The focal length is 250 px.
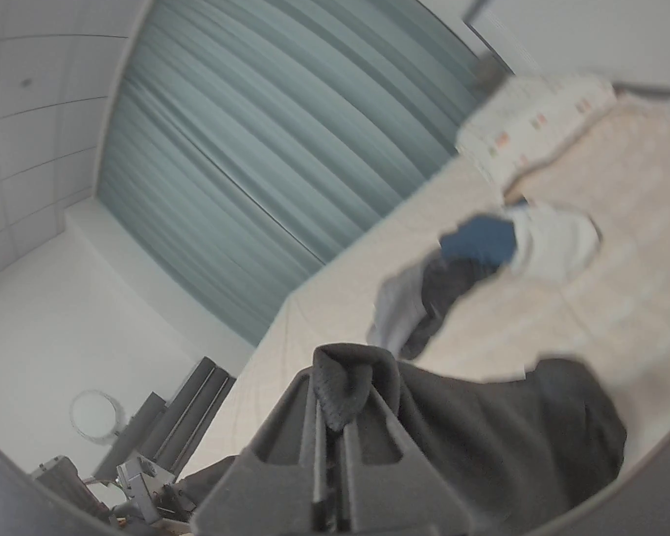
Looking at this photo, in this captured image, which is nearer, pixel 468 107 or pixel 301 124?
pixel 468 107

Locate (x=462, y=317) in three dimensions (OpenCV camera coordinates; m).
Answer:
(0.251, 0.101, 0.472)

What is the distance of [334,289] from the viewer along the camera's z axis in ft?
3.966

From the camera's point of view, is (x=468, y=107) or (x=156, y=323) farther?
(x=156, y=323)

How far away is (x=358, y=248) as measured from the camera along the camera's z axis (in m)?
1.402

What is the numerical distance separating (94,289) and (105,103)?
201.8cm

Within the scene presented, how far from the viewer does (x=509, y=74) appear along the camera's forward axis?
83.2 centimetres

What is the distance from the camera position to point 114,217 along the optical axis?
2385 millimetres

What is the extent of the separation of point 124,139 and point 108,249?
1238 mm

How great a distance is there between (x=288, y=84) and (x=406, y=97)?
73.6cm

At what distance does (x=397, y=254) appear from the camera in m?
0.911

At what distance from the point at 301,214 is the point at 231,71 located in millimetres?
1141

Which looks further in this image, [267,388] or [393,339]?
[267,388]

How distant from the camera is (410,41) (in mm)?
1053

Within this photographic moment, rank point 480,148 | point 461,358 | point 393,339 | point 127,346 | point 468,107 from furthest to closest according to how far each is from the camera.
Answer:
point 127,346 → point 468,107 → point 480,148 → point 393,339 → point 461,358

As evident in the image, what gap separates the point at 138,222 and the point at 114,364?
5.105 ft

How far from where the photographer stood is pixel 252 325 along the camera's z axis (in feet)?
8.855

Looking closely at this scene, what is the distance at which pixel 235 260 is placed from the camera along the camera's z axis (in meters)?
2.217

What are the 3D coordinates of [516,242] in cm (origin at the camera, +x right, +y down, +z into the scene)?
(29.1, -3.4, 35.6)

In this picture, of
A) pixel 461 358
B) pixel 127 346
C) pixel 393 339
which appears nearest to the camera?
pixel 461 358

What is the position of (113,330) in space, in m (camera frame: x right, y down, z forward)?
(-2.392, 0.752, 2.170)

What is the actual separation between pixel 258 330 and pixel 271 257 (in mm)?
1055

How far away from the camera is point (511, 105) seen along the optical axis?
26.11 inches
